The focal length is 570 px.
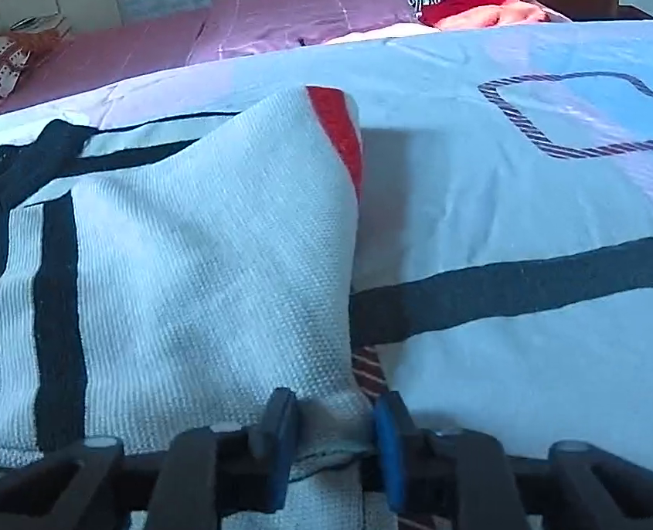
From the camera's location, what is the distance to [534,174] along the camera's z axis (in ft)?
0.86

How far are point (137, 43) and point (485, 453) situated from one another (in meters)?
1.82

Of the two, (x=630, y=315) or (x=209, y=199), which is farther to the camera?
(x=209, y=199)

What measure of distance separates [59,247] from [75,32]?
8.403 feet

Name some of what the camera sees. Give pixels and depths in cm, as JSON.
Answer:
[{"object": "patterned bedsheet", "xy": [624, 227], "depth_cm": 22.4}]

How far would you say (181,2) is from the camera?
234.7cm

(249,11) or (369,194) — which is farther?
(249,11)

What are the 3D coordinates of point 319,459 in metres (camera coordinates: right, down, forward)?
(-0.002, 0.046, 0.133)

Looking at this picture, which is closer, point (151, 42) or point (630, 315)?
point (630, 315)

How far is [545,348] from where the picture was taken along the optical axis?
0.18 m

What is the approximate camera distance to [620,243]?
0.22 meters

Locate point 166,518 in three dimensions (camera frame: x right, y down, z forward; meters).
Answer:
(-0.021, 0.033, 0.068)

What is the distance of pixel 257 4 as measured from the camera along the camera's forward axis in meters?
1.61

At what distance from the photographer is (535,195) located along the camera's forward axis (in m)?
0.25

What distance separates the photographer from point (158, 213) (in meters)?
0.24

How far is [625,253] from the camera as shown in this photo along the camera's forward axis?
8.32 inches

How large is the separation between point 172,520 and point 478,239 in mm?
185

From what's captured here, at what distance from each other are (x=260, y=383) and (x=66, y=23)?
2644 mm
